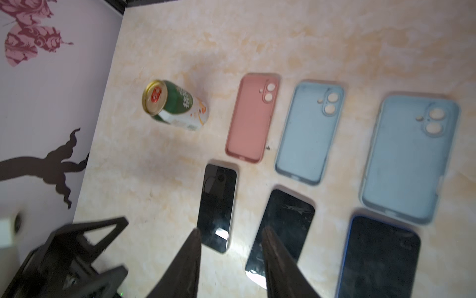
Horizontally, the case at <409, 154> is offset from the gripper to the right.
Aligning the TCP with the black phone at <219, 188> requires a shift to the left.
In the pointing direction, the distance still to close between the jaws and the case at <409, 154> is 0.129 meters.
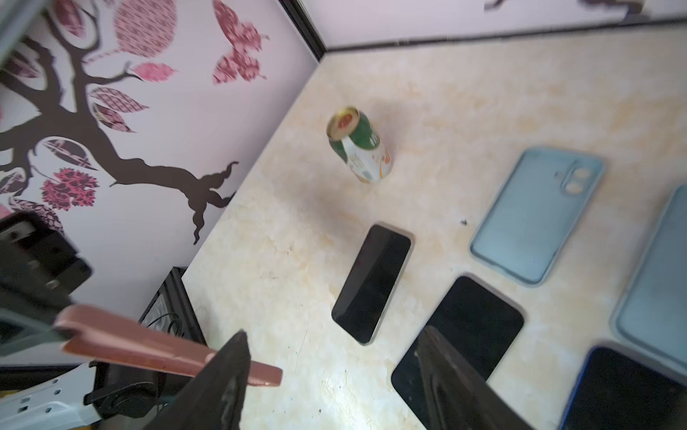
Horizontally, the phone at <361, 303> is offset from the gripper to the right.
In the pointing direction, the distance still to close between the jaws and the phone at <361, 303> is 0.181 meters.
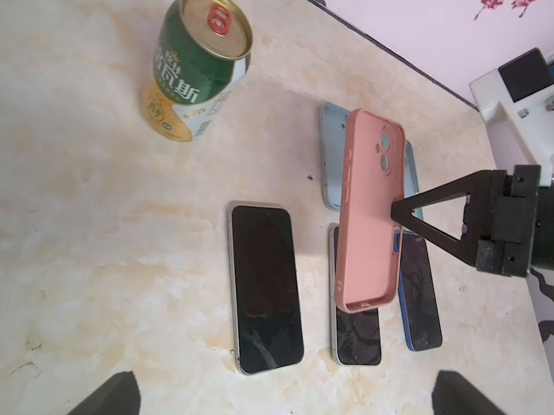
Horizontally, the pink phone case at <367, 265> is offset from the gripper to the right.
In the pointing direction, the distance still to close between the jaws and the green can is 0.171 meters.
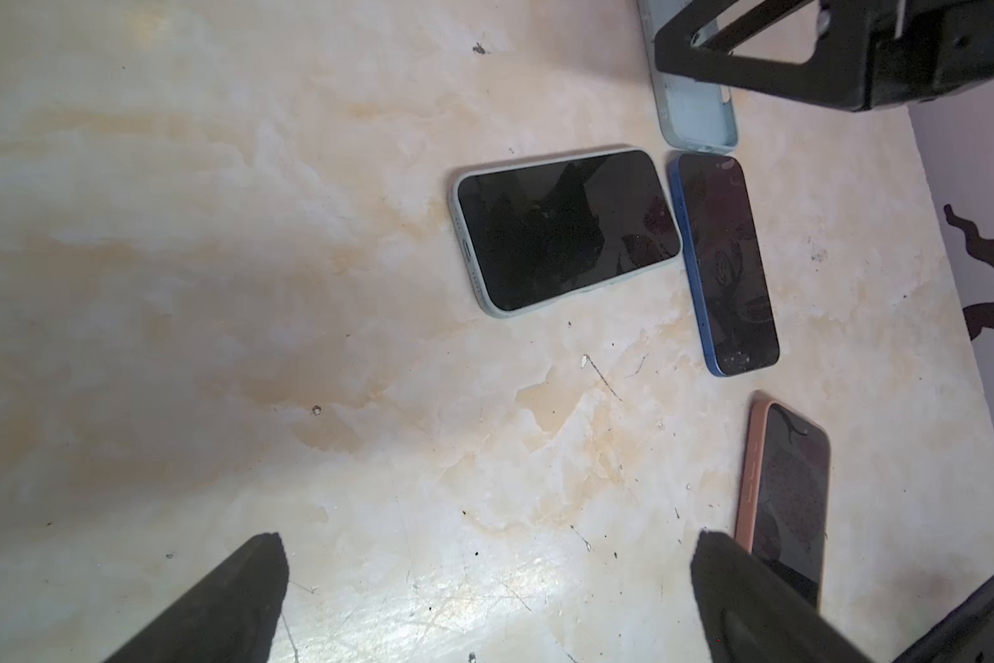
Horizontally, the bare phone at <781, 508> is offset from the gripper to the right.
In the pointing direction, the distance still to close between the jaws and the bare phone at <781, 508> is 0.137 meters.
